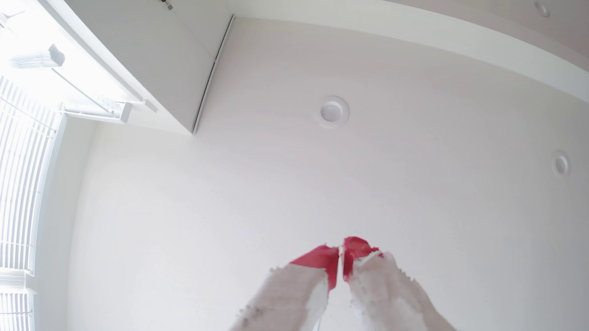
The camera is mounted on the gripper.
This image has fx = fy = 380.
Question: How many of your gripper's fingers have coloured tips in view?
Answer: Two fingers

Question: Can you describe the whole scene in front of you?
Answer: I'm looking up at a plain white ceiling with small round fixtures set into it. There is a bright window with white blinds on the left and a pale cabinet-like box at the upper left. My gripper's fingers reach in from the bottom.

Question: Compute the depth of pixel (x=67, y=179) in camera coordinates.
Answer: 110.8 cm.

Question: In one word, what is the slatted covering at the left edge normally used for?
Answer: Shading

